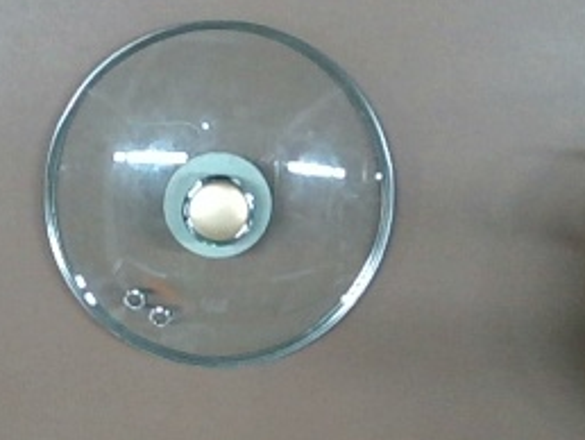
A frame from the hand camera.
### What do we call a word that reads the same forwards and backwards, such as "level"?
A word that reads the same in both directions is called a palindrome.

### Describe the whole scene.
A round see-through lid with a metal rim and a central knob is seen from above against a plain brownish surface. Bright streaks of light reflect off the glass, and two small metal-edged rings sit near its lower left. The right side is mostly empty, with a dark blurry area at the edge.

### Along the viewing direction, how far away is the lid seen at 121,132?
About 59.6 centimetres.

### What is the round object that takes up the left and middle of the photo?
It is a clear glass lid with a metal rim.

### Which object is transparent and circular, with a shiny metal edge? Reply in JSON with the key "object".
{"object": "glass lid"}

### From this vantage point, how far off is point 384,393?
About 64.5 centimetres.

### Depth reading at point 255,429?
About 63.8 centimetres.

